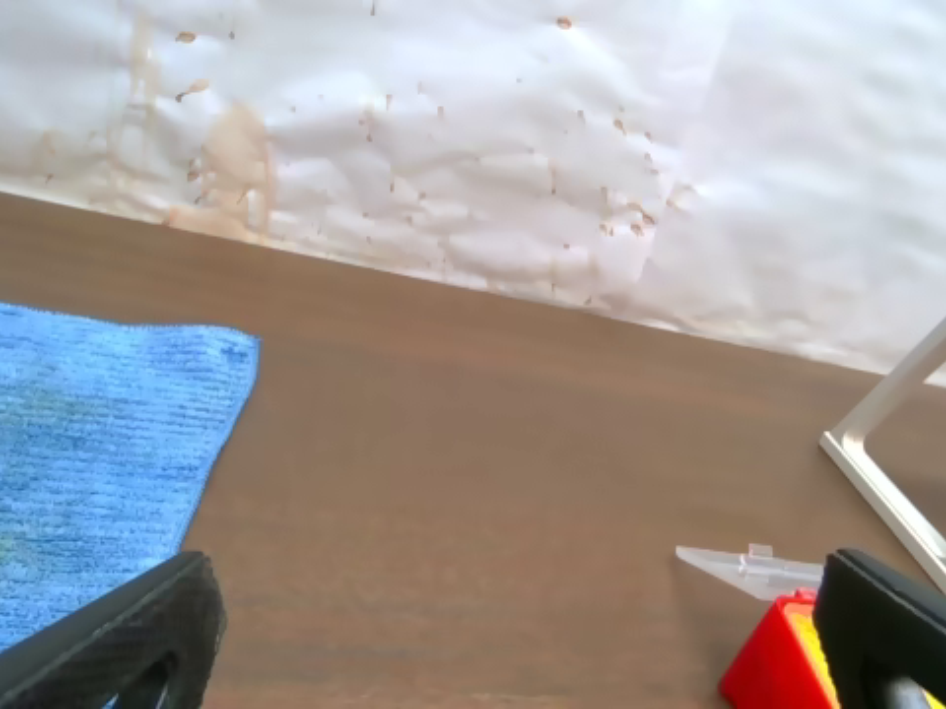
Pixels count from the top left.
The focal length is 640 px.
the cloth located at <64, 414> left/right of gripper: left
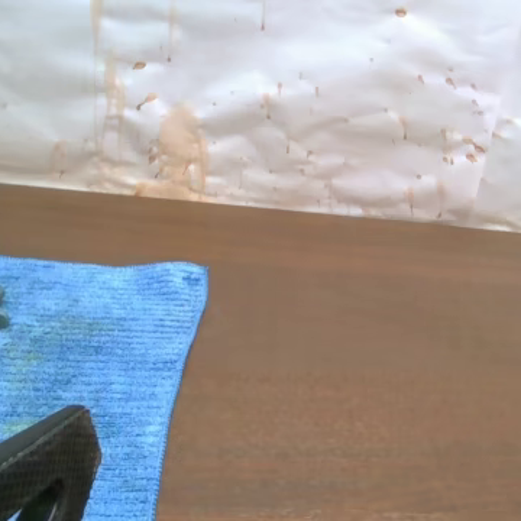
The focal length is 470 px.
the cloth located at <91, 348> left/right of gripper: left
